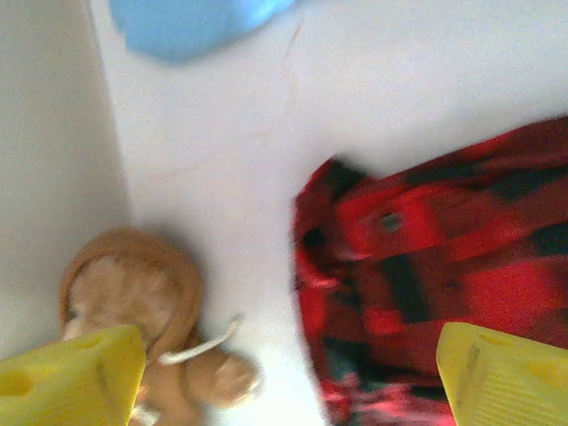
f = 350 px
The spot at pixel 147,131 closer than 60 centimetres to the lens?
yep
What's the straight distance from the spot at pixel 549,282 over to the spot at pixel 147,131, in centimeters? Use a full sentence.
Measured in 3D, the distance from the spot at pixel 549,282 to the spot at pixel 147,131 is 29.4 centimetres.
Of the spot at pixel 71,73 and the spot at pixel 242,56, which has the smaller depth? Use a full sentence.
Between the spot at pixel 71,73 and the spot at pixel 242,56, the one more in the foreground is the spot at pixel 242,56.
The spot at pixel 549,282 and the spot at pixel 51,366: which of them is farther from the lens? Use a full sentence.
Depth comparison of the spot at pixel 549,282 and the spot at pixel 51,366: the farther is the spot at pixel 549,282.
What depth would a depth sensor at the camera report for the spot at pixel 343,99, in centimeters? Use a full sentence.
The image puts the spot at pixel 343,99 at a depth of 21.6 centimetres.
